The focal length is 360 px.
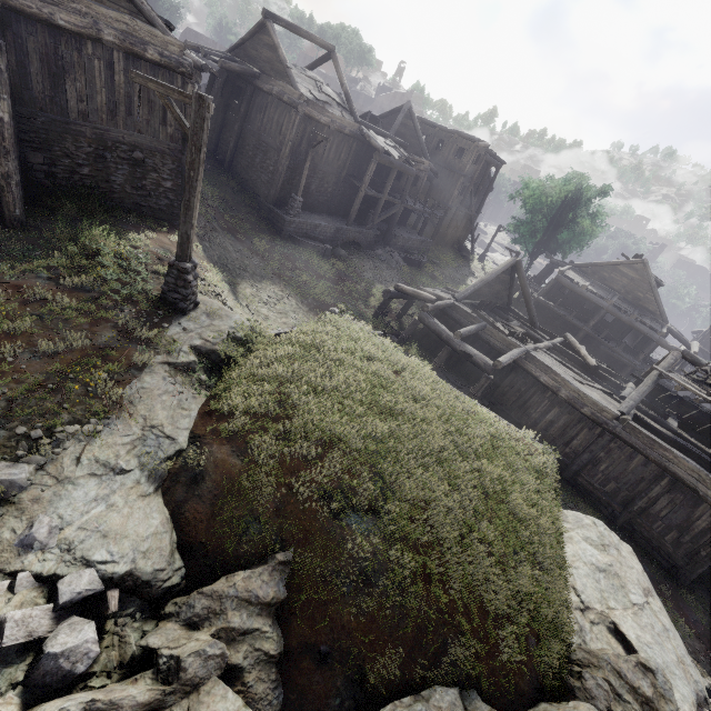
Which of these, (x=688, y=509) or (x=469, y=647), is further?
(x=688, y=509)

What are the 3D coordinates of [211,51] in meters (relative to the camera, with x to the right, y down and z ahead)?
(-8.62, -18.20, 21.30)

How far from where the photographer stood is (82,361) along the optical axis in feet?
21.7

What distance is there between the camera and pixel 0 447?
502 centimetres

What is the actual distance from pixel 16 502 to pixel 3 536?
43cm

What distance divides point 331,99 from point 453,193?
16053 mm

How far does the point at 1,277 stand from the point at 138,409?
4.75 metres

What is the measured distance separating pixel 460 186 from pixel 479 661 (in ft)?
118

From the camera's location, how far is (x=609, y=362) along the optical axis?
30609mm

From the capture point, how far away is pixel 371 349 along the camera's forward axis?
9906 millimetres

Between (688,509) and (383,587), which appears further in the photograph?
(688,509)

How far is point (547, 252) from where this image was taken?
37125 mm

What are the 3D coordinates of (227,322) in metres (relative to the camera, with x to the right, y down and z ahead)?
(-3.51, -0.90, 9.72)

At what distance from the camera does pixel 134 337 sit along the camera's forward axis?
7.66 m

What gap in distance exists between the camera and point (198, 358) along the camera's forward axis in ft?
28.0

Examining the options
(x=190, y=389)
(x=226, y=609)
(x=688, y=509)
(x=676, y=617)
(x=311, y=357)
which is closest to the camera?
(x=226, y=609)

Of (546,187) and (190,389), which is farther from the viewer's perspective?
(546,187)

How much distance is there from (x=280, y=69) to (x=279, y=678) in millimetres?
26098

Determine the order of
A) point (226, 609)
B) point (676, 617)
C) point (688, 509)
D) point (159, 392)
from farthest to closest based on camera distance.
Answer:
point (688, 509) > point (676, 617) > point (159, 392) > point (226, 609)

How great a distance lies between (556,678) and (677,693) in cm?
482

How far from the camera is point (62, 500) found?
486 centimetres

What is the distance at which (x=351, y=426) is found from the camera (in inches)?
287

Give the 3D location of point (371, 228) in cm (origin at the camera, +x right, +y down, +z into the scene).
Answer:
(121, -952, 2659)
